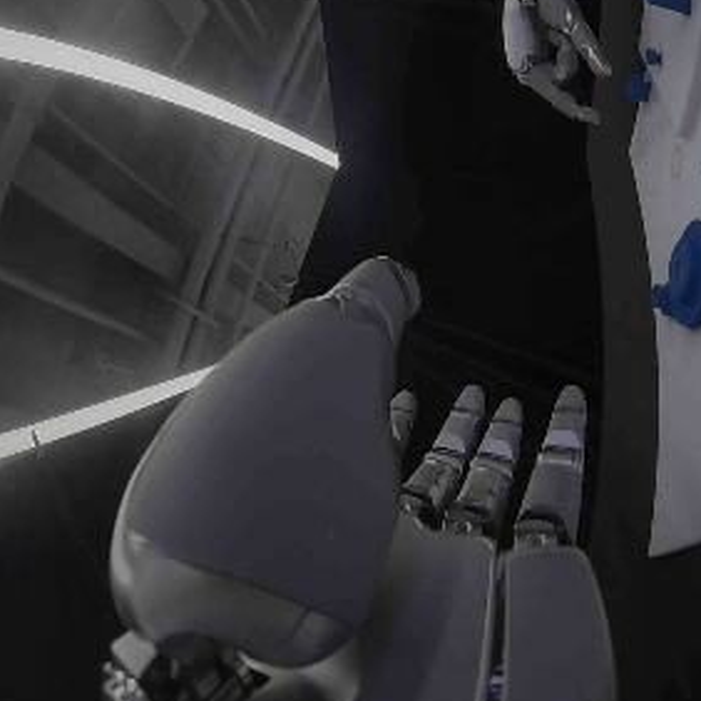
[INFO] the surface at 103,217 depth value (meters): 1.81
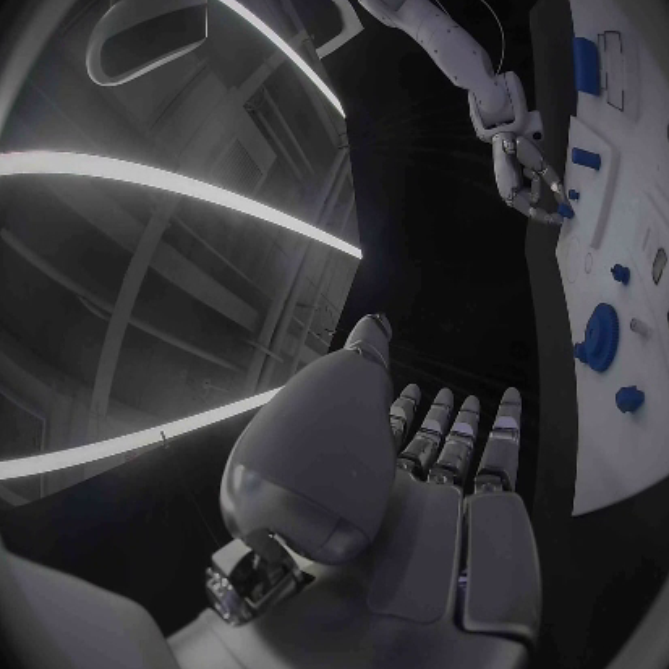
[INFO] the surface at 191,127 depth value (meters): 1.67
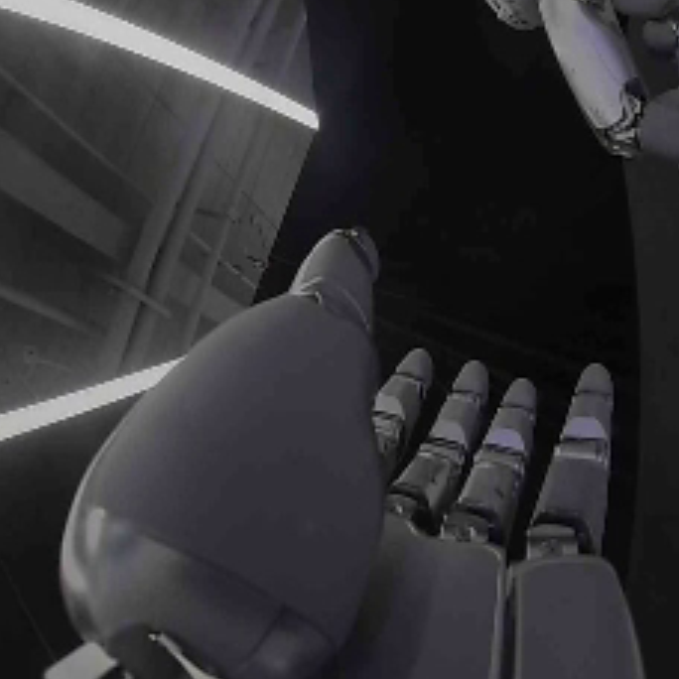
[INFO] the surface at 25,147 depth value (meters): 1.67
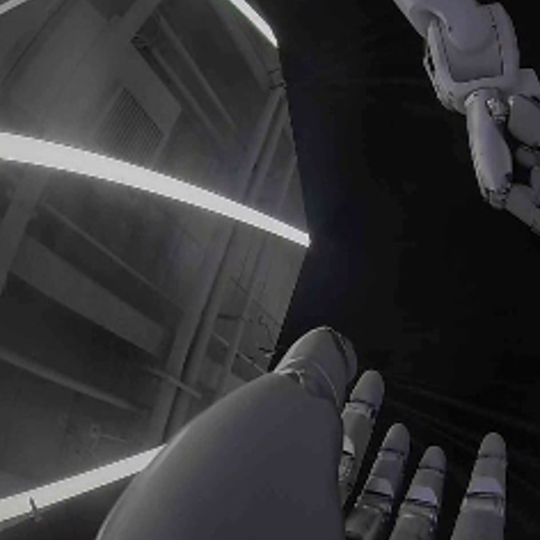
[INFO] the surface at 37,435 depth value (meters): 1.80
